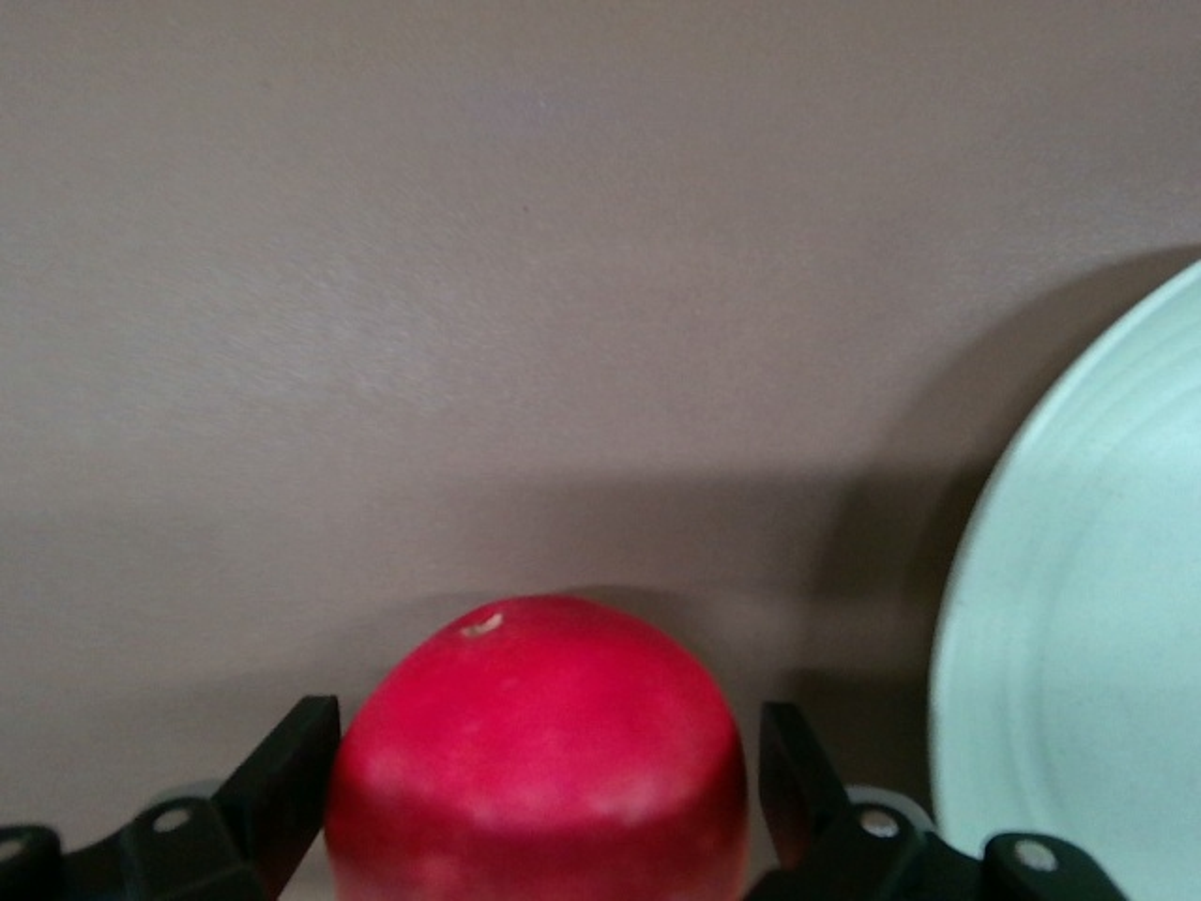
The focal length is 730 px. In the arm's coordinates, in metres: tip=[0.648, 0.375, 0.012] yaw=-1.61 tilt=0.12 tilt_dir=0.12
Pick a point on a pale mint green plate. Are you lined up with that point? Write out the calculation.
Pale mint green plate: pixel (1064, 693)
Where the gripper would land: (557, 717)
Gap right in the image ~ 0.120 m
Gap up in the image ~ 0.002 m
Image right, in the arm's axes = (cos(yaw), sin(yaw)) = (cos(-1.61), sin(-1.61)) = (-0.039, -0.999)
Image up, in the arm's axes = (-sin(yaw), cos(yaw)) = (0.999, -0.039)
Move = gap right * image right + gap up * image up = 0.120 * (-0.039, -0.999) + 0.002 * (0.999, -0.039) = (-0.003, -0.120) m
Goal = tip + move = (0.648, 0.375) + (-0.003, -0.120) = (0.645, 0.255) m
Distance to move = sqrt((-0.003)**2 + (-0.120)**2) = 0.120 m
Lined up (within 0.02 m)? 0.120 >= 0.02, so no
